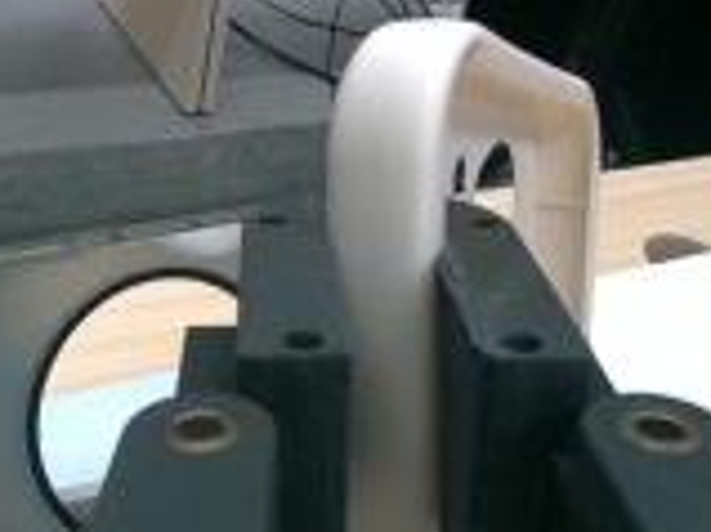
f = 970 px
The surface at x=440, y=395 or the surface at x=324, y=96: which one is farther away from the camera?

surface at x=324, y=96

Quick one: depth of the surface at x=507, y=471 in cm? Roughly is fine.

8

Estimate the distance that separates the surface at x=297, y=435 and the surface at x=337, y=270. [cm] Roughly is fine.

2

I'd like the distance from the camera to the surface at x=297, y=435. [cm] Roughly is fine.

8

I need the actual distance from the surface at x=359, y=198 to the surface at x=301, y=435, not the on-screen one. [cm] Roughly is fine.

3

